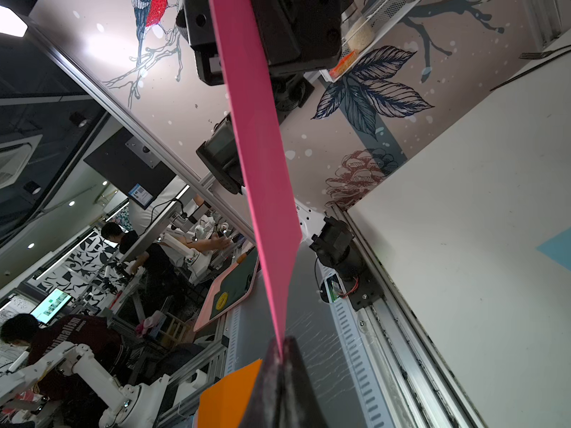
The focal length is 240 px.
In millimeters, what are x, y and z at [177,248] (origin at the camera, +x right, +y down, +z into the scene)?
(-609, 182, 1330)

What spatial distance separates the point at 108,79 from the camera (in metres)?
0.63

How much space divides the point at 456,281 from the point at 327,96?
0.56 metres

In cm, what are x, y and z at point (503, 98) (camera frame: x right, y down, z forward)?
(55.5, -27.5, 62.7)

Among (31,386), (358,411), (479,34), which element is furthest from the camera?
(479,34)

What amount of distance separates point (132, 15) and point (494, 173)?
906 millimetres

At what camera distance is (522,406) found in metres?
0.29

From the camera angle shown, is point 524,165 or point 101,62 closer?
point 524,165

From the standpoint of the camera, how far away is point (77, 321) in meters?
1.98

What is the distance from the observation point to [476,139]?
1.970ft

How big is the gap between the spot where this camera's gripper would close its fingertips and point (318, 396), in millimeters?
448

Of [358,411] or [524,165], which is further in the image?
[524,165]

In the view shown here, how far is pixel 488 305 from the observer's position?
0.37 metres

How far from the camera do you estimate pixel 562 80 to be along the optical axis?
0.54 meters

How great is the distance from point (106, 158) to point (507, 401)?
1.03 metres

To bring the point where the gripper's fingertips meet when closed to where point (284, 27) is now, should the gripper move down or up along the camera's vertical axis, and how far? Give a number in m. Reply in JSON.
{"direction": "up", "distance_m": 0.142}

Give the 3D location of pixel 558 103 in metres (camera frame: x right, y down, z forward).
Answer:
(0.560, -0.213, 0.509)

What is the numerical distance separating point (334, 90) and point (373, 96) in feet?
0.40

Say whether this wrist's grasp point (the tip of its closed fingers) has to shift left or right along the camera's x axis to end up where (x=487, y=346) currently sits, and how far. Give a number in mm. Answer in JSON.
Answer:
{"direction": "right", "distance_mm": 274}

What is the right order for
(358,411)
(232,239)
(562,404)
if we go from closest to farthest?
1. (562,404)
2. (358,411)
3. (232,239)

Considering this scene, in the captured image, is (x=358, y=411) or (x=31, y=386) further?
(x=31, y=386)

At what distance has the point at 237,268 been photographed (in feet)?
3.46

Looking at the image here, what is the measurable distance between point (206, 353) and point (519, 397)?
74.4cm

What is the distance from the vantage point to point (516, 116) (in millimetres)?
561

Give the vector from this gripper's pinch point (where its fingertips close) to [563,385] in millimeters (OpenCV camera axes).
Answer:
(303, 127, 181)

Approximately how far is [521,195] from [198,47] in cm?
55.6

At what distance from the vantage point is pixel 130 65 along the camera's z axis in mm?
629
